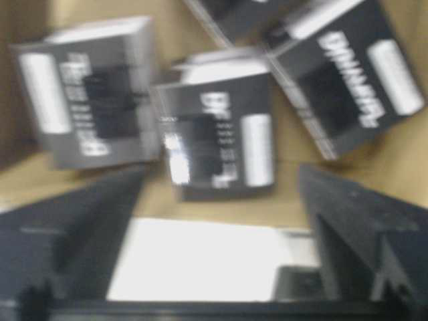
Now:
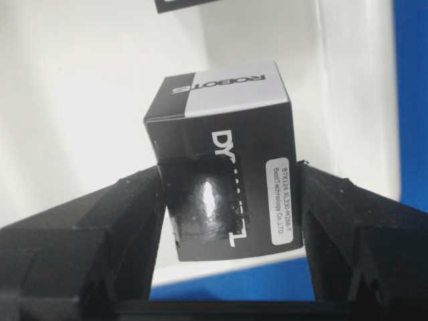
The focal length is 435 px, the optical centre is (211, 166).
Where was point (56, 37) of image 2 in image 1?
[163, 276]
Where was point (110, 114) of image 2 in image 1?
out of view
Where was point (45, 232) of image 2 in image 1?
on the gripper
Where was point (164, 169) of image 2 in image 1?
moved
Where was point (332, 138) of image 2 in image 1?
out of view
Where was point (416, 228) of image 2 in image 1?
on the gripper
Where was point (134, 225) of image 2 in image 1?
on the gripper
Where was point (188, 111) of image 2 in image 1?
moved
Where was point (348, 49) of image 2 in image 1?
out of view
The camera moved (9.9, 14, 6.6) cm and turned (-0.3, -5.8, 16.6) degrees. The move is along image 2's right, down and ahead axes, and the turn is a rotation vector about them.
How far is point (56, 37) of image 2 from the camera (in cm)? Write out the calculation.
Match in image 1: (163, 276)
Lens distortion: small
Corrected for the turn = (163, 276) rotated by (0.3, 5.8, -16.6) degrees = (240, 276)
Shift in y = 276 - 37 = 239 px
Pixels from centre = 276 - 166 = 110 px
Depth = (focal length * move down - pixels from centre * move ahead) / shift = (435 * 14 - 110 * 6.6) / 239 = (6090 - 726) / 239 = 5364 / 239 = 22.4 cm
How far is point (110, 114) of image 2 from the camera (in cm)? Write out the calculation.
Match in image 1: out of view, so can't triangulate
Depth by eye ~ 24.1 cm
